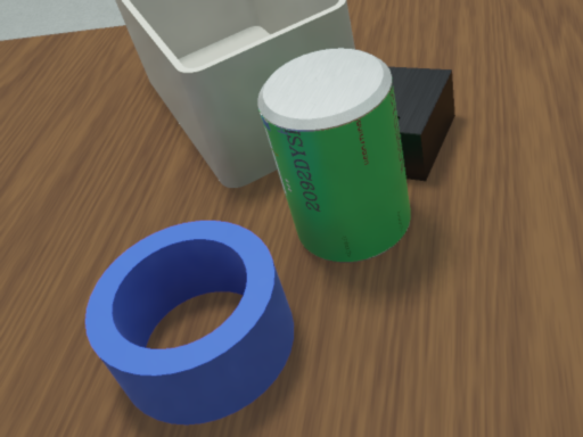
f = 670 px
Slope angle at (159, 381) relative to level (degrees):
90
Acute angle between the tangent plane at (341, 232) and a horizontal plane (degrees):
90
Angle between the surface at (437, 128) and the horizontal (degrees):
90
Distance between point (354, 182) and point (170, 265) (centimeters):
12.2
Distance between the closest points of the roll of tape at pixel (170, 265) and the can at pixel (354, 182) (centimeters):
3.2
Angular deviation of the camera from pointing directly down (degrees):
48
